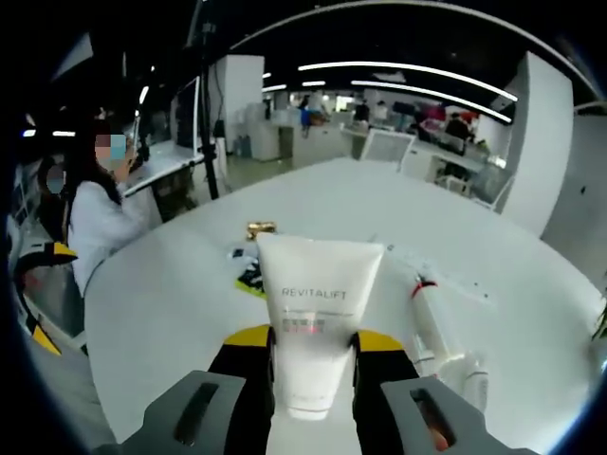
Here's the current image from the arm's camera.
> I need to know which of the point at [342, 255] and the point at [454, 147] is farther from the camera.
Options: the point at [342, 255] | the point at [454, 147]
the point at [454, 147]
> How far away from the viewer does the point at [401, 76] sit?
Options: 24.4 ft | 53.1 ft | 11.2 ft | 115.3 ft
11.2 ft
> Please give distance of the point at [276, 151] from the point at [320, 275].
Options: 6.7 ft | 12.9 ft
12.9 ft
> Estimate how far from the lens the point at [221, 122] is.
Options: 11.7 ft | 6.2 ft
11.7 ft
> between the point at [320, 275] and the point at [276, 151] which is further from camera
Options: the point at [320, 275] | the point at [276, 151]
the point at [276, 151]
